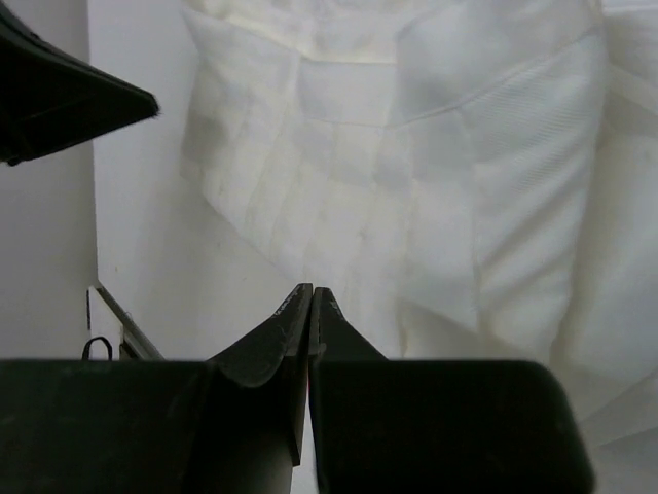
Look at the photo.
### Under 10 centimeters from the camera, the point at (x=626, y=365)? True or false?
false

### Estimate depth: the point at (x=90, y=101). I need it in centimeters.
27.4 centimeters

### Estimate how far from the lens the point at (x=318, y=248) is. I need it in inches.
11.2 inches

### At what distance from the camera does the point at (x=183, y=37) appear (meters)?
0.404 meters

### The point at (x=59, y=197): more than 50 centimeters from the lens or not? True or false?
true

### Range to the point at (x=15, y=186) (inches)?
26.0 inches

